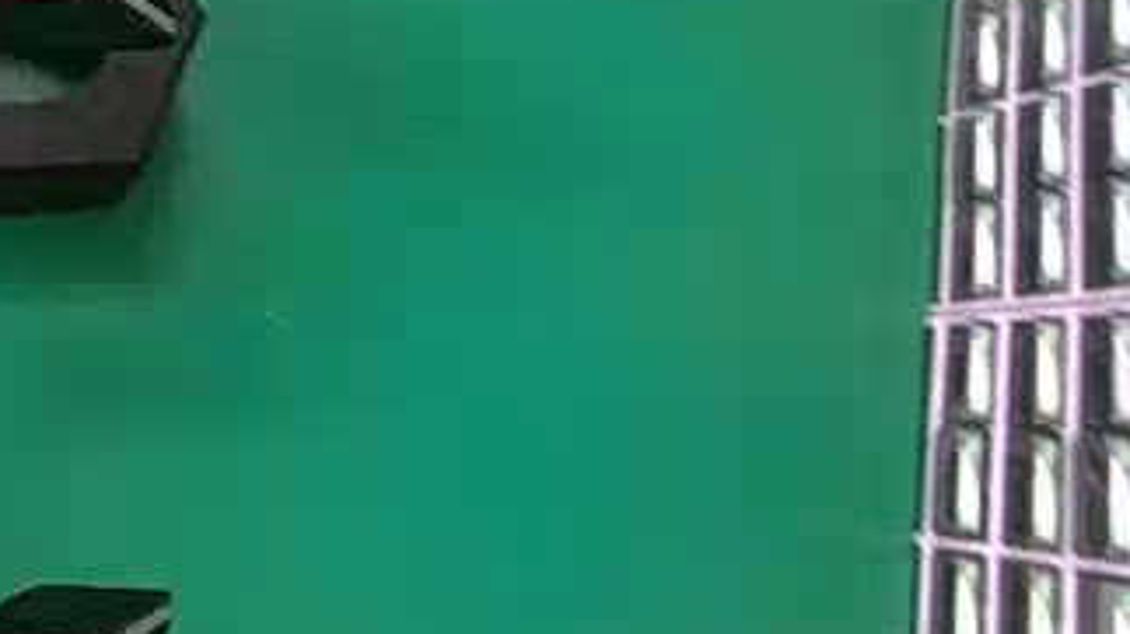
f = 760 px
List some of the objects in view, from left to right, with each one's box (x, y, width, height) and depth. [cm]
1. small glass vial: [966, 326, 31, 91]; 53.0 cm
2. small glass vial: [973, 116, 28, 80]; 57.0 cm
3. small glass vial: [973, 203, 28, 91]; 55.4 cm
4. small glass vial: [976, 14, 28, 81]; 58.5 cm
5. small glass vial: [1029, 434, 31, 109]; 46.8 cm
6. small glass vial: [1036, 193, 31, 98]; 51.0 cm
7. small glass vial: [1039, 98, 28, 84]; 53.4 cm

